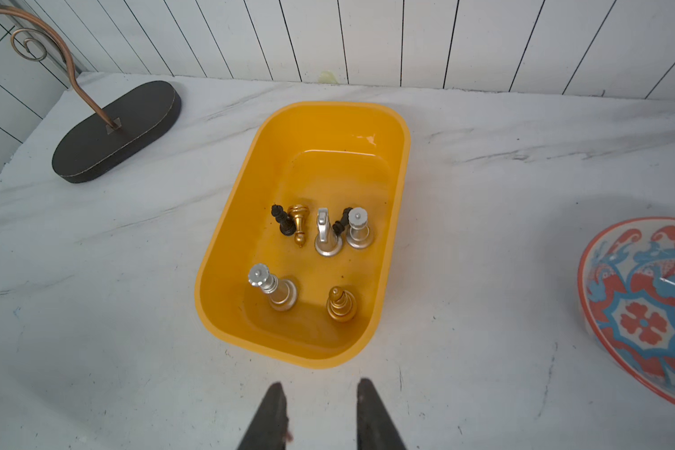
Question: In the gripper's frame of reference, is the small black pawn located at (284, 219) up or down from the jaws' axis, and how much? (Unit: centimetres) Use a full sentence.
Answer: For the arm to point straight at the small black pawn located at (284, 219), its up/down shift in the tool frame is 4.9 cm down.

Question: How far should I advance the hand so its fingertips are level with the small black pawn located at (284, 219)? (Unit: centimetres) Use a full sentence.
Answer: In the gripper's forward direction, the gap from the tips to the small black pawn located at (284, 219) measures 23.0 cm.

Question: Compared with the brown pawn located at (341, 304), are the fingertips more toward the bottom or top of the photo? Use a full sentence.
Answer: The fingertips are closer to the bottom edge than the brown pawn located at (341, 304).

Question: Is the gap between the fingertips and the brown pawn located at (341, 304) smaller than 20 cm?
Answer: yep

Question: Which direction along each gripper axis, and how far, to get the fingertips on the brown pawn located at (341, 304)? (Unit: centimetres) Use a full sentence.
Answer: The hand-frame displacement from the fingertips to the brown pawn located at (341, 304) is 1.8 cm right, 8.5 cm down and 14.3 cm forward.

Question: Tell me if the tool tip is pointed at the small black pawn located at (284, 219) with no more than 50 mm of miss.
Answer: nope

